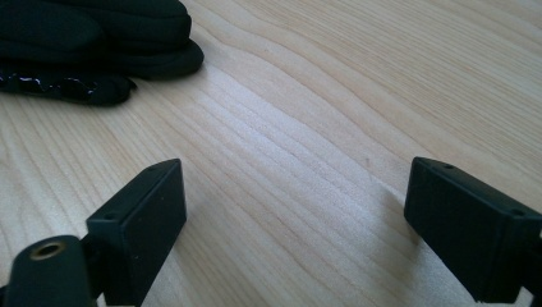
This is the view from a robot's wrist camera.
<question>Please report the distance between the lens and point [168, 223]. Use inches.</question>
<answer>2.9 in</answer>
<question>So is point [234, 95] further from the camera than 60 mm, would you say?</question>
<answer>yes</answer>
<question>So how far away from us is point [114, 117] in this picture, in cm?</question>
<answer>12.2 cm</answer>
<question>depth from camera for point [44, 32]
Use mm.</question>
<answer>106 mm</answer>
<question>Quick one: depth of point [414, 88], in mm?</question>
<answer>131 mm</answer>
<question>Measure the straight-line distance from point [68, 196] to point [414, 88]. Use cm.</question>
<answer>15.5 cm</answer>
